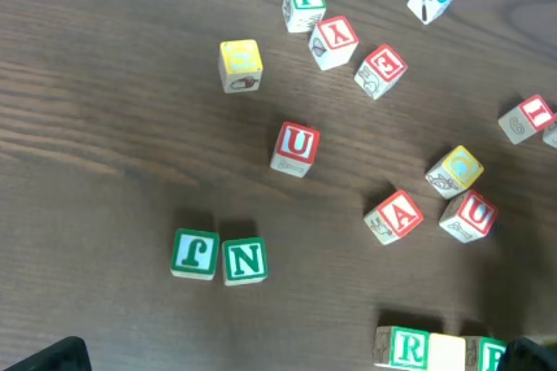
If y grows downward from the top of the photo, does the skewed yellow cube at x=240, y=61 have a bigger y than the red-lettered cube at x=396, y=217?
[A] no [B] yes
=> [A] no
For a person standing opposite the camera and facing it, which side of the red-lettered cube at x=396, y=217 is the skewed yellow cube at x=240, y=61 on from their point of view, left or right?
[A] left [B] right
=> [B] right
Reading the image from its left edge, does the red-lettered cube at x=396, y=217 come later than the skewed yellow cube at x=240, y=61?
[A] yes [B] no
=> [A] yes
Using screen coordinates where y increases downward, is the dy needed to move a cursor from the red-lettered cube at x=396, y=217 to the skewed yellow cube at x=240, y=61 negative or positive?
[A] positive [B] negative
=> [B] negative
